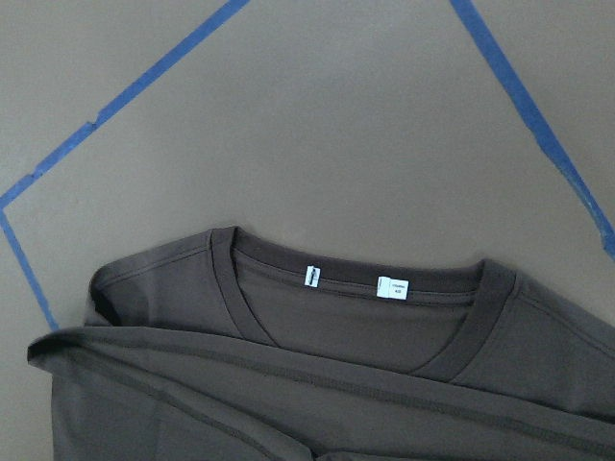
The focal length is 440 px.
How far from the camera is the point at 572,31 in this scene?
0.810 ft

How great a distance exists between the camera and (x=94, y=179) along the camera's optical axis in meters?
0.354

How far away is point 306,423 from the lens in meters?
0.314

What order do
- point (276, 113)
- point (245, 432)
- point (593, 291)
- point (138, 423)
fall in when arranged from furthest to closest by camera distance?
point (138, 423), point (245, 432), point (276, 113), point (593, 291)

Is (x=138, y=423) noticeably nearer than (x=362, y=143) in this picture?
No

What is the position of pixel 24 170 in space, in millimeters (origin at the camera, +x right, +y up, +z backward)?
(-241, 50, -375)

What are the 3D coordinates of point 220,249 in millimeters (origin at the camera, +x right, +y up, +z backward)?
(-64, -15, -322)

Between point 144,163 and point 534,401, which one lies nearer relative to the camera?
point 534,401

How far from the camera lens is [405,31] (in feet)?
0.899

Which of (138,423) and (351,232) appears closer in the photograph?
(351,232)

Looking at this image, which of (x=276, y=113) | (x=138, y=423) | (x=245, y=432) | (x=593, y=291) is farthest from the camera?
(x=138, y=423)

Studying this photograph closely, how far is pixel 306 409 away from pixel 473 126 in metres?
0.219

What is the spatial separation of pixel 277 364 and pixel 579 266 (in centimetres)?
20.3

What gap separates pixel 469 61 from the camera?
10.41 inches

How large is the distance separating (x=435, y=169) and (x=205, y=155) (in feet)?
0.531

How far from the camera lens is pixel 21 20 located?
364 mm

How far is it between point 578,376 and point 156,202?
0.999ft

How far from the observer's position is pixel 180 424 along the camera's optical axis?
13.40 inches

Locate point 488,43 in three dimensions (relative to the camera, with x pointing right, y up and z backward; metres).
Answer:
(0.106, 0.109, -0.260)

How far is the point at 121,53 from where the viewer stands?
13.25 inches

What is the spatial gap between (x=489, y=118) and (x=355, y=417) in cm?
21.2

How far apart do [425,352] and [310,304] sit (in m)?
0.081

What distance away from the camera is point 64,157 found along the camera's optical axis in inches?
14.23
